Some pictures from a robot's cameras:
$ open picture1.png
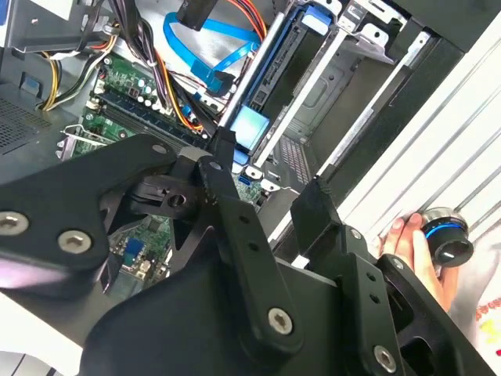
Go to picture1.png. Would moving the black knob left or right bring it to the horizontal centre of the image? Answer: Left
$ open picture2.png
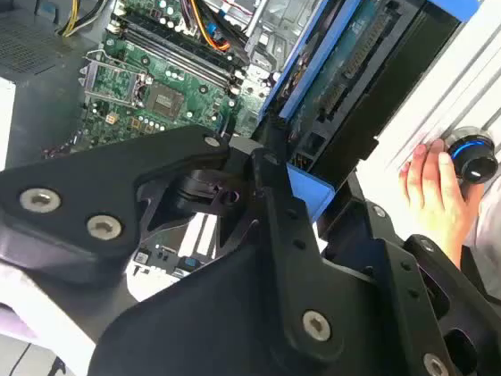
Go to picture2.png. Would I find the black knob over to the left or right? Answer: Right
